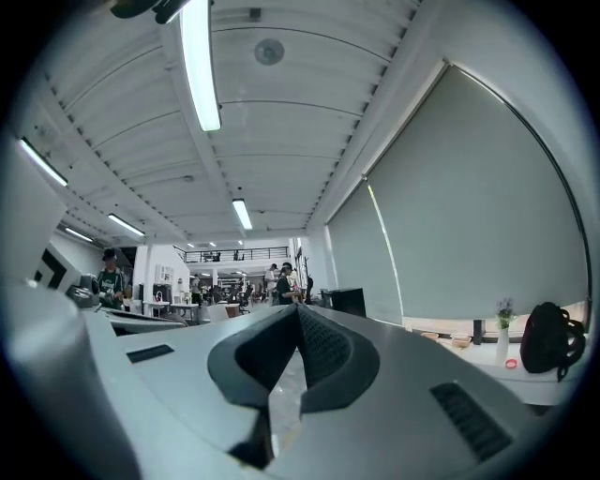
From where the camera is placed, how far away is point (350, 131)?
1.53 m

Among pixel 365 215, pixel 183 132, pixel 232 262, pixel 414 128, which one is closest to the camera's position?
pixel 414 128

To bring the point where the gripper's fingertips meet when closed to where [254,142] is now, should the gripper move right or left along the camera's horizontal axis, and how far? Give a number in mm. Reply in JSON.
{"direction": "left", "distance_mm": 559}

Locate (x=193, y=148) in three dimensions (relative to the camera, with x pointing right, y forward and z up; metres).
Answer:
(-1.370, 1.398, 1.137)

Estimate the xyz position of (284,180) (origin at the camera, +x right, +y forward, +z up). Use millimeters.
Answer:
(-263, 2314, 959)

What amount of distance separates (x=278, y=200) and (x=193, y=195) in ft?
5.47

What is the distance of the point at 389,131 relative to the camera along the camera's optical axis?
1162mm

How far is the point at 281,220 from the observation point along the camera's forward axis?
149.41 inches

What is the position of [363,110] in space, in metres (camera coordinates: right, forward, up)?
(0.732, 1.235, 1.466)

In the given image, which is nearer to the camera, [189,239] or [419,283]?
[419,283]

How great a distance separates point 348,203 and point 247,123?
6.509 feet

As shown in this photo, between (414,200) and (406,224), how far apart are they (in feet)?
0.89

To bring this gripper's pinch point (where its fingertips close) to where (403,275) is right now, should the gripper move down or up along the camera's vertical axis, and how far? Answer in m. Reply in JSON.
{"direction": "down", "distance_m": 0.373}

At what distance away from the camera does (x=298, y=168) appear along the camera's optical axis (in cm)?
208.6

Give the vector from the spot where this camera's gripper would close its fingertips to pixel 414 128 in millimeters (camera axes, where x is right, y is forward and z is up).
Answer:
(1138, 854, 1118)

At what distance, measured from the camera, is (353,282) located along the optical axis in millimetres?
2404

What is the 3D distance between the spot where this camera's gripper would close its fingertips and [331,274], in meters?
3.25

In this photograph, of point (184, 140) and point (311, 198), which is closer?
point (184, 140)

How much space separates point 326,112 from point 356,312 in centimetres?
230.3

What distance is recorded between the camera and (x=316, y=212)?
3381 mm

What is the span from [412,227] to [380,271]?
30.39 inches

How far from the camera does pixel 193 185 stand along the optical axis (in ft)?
6.58

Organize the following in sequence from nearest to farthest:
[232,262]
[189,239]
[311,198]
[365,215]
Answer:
[365,215]
[311,198]
[189,239]
[232,262]

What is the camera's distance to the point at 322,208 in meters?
3.04

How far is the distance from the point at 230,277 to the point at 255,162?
13.740 feet

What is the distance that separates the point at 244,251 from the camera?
448.5cm

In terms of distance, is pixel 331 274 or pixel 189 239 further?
pixel 189 239
